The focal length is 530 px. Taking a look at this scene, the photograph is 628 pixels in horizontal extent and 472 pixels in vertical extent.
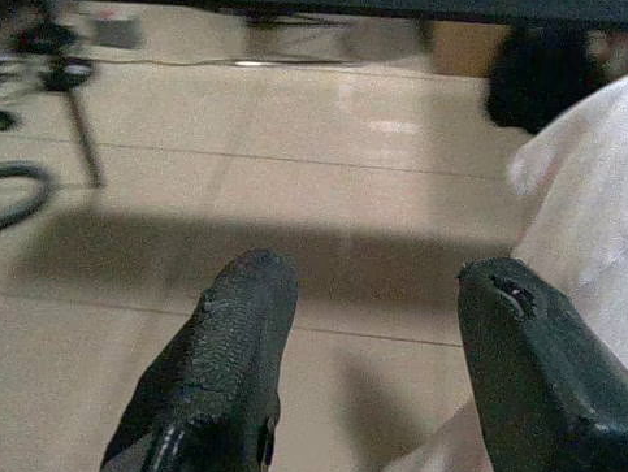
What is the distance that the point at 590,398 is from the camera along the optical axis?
60 millimetres

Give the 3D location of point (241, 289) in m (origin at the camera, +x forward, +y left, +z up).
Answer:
(0.079, 0.011, -0.008)

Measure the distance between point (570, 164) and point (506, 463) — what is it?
27.3 cm

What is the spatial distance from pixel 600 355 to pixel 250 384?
44 mm

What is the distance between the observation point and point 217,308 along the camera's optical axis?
0.242 feet

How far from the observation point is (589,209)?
28.3cm

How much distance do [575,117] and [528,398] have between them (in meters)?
0.299

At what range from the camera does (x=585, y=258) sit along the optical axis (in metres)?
0.280

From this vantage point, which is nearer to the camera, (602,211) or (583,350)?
(583,350)

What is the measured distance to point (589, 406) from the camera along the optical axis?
0.059 metres

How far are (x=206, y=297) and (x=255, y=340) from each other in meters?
0.013

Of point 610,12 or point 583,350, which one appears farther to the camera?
point 610,12

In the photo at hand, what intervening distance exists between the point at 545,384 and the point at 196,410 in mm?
42

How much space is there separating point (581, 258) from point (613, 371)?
0.805ft

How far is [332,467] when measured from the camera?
2.750ft

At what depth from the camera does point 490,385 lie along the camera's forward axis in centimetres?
8.3

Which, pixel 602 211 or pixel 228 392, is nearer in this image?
pixel 228 392

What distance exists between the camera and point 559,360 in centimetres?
6.4

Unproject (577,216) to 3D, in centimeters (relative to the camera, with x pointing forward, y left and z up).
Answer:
(29.1, -14.8, 1.0)

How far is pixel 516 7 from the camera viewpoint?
0.358 meters

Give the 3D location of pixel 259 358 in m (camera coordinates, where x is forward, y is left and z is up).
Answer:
(0.068, 0.007, -0.016)
